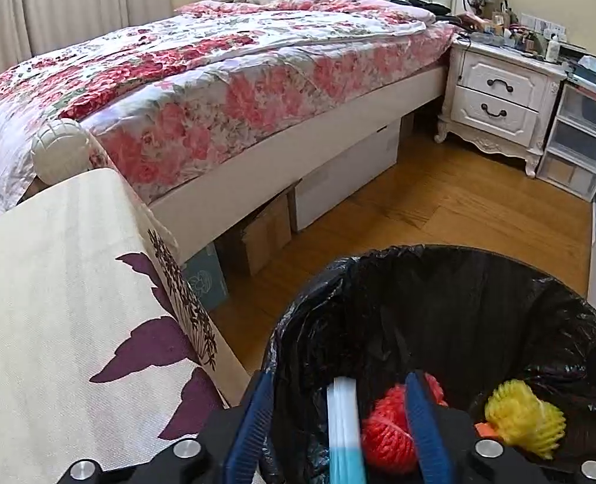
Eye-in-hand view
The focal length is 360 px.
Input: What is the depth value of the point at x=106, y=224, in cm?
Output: around 22.6cm
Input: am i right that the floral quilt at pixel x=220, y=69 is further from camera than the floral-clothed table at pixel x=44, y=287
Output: yes
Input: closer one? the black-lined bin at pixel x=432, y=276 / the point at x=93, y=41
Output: the black-lined bin at pixel x=432, y=276
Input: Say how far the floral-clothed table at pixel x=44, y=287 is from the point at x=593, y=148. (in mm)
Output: around 1896mm
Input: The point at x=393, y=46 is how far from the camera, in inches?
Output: around 41.8in
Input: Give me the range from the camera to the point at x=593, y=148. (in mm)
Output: around 1231mm
